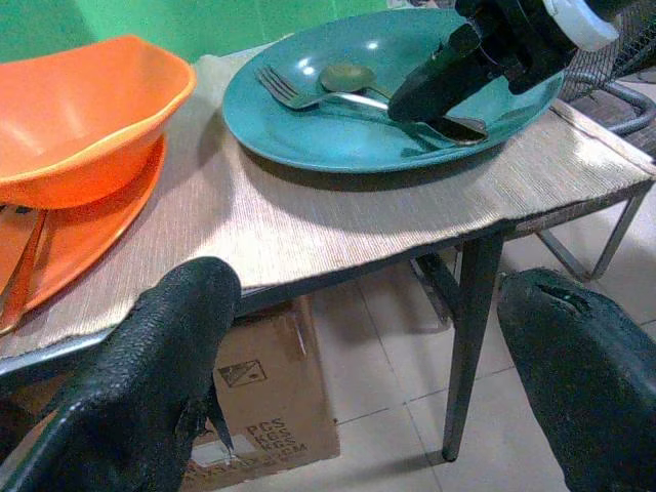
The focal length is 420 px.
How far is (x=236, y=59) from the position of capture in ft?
1.309

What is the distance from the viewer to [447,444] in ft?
2.293

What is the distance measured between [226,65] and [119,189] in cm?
19.3

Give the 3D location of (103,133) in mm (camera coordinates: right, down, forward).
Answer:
(-167, -83, 302)

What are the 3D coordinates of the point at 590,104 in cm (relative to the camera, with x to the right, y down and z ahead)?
(41.5, -22.9, 66.2)

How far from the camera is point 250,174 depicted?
0.274 metres

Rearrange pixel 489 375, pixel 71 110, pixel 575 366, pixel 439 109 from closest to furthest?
pixel 575 366 < pixel 439 109 < pixel 71 110 < pixel 489 375

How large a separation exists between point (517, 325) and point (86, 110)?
1.074 feet

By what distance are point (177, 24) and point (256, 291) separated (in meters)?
0.318

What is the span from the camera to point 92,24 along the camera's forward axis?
37.9 centimetres

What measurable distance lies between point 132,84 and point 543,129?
0.920 feet

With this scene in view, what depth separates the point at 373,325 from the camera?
2.874 ft

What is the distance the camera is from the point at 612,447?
0.209 ft

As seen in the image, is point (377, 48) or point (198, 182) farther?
point (377, 48)

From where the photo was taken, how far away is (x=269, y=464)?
0.746 meters

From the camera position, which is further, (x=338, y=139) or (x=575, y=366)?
(x=338, y=139)

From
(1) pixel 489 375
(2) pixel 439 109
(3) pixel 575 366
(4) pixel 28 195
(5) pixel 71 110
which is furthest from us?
(1) pixel 489 375

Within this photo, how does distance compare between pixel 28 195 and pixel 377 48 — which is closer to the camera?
pixel 28 195

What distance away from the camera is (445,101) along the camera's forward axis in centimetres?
24.1

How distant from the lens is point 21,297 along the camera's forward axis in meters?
0.212

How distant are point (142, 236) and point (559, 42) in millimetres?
242

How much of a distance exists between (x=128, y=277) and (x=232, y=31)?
0.295 m

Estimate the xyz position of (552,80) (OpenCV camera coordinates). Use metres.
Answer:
(0.131, -0.099, 0.245)
